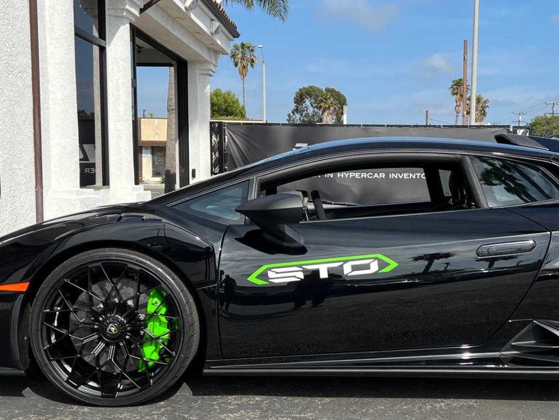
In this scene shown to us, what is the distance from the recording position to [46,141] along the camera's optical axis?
923cm

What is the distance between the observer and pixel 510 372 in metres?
2.95

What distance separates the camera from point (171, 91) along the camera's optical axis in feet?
62.3

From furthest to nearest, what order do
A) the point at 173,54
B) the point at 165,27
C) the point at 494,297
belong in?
the point at 173,54, the point at 165,27, the point at 494,297

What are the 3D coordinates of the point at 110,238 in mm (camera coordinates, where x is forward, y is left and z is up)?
(3170, 732, -130)

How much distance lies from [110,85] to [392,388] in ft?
29.7

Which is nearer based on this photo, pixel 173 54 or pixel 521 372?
pixel 521 372

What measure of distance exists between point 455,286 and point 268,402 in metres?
1.03

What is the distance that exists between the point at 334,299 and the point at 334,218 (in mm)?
703

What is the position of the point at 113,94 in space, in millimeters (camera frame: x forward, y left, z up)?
(11371, 2541, 1779)

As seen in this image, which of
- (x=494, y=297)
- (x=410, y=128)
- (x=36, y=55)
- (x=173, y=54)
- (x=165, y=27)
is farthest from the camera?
(x=173, y=54)

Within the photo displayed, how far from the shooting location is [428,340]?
2981mm

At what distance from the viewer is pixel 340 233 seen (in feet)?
10.1

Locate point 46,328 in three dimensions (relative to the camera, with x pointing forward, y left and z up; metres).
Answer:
(3.22, 1.02, -0.53)

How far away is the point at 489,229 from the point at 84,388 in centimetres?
195

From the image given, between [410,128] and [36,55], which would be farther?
[410,128]

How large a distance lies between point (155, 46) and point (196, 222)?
1361 cm

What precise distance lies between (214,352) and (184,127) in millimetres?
16222

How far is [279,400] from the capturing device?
128 inches

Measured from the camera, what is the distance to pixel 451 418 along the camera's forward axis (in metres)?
2.96

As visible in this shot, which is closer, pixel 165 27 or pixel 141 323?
pixel 141 323

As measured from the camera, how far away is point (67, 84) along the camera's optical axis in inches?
363

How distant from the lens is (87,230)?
3.22 m
